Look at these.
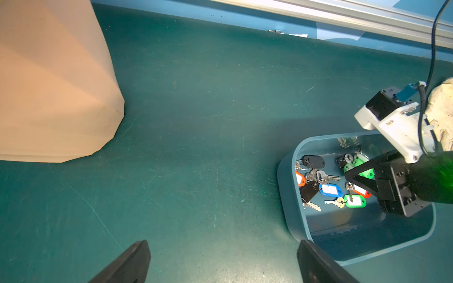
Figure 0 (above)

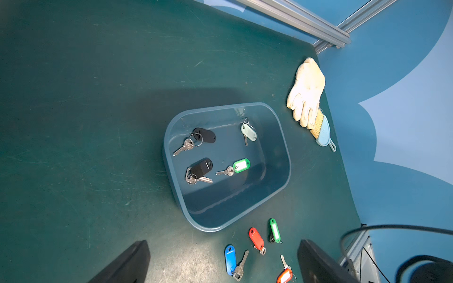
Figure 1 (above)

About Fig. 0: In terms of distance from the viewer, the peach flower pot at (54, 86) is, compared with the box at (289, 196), closer.
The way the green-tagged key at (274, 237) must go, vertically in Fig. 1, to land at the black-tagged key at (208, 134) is up.
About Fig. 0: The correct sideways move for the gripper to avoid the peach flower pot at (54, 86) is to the right.
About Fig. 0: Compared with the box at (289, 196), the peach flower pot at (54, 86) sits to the left in the photo.
